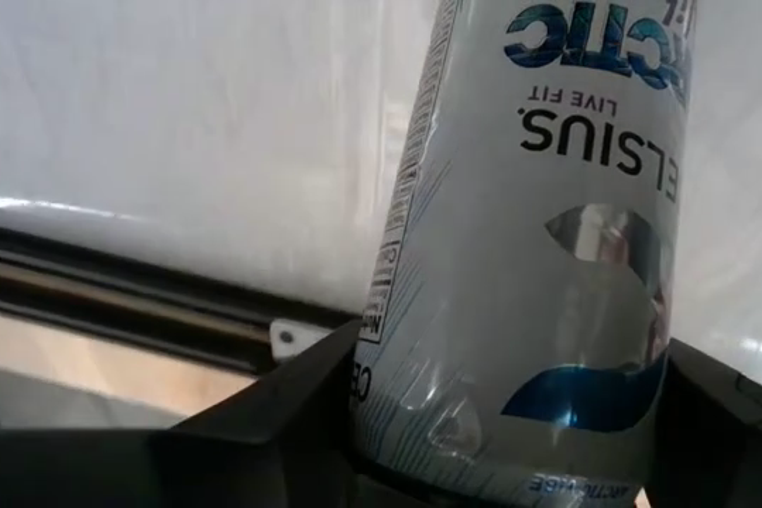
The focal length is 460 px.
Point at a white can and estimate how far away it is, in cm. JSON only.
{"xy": [543, 240], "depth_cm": 5.9}
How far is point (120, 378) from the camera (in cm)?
35.8
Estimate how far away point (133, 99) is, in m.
0.21
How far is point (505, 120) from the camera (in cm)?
6.5
